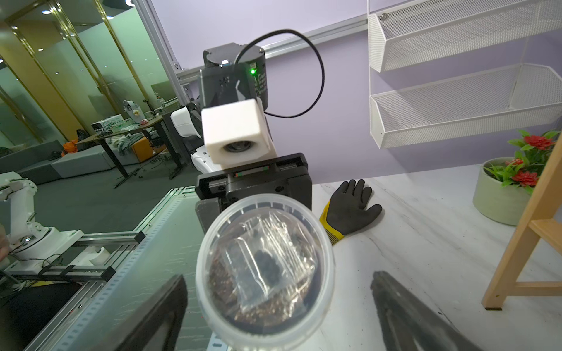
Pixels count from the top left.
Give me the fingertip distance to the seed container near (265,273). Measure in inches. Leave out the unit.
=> 0.3
